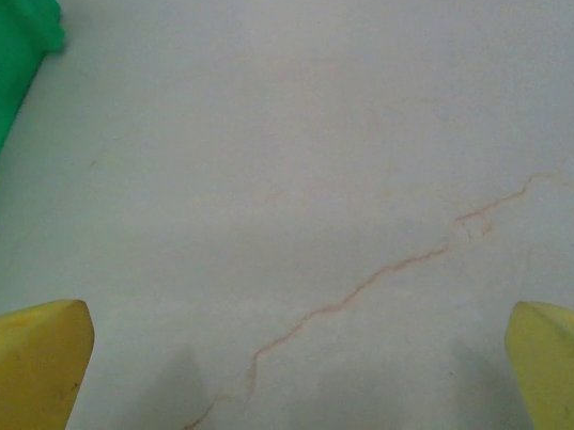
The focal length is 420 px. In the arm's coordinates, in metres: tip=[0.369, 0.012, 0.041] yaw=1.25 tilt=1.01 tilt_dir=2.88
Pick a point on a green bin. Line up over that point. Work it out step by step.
Green bin: at (6, 13)
Spot straight below the gripper: (306, 342)
Error right in the image ≈ -0.108 m
Error up in the image ≈ 0.110 m
Image right, in the arm's axes = (cos(yaw), sin(yaw)) = (cos(1.25), sin(1.25)) = (0.315, 0.949)
Image up, in the arm's axes = (-sin(yaw), cos(yaw)) = (-0.949, 0.315)
Move = error right · image right + error up · image up = -0.108 · (0.315, 0.949) + 0.110 · (-0.949, 0.315) = (-0.138, -0.068) m
New position = tip + move = (0.369, 0.012) + (-0.138, -0.068) = (0.231, -0.056) m
Length of the move = √((-0.138)² + (-0.068)²) = 0.154 m
Lined up before moving (within 0.02 m)? 0.154 ≥ 0.02, so no
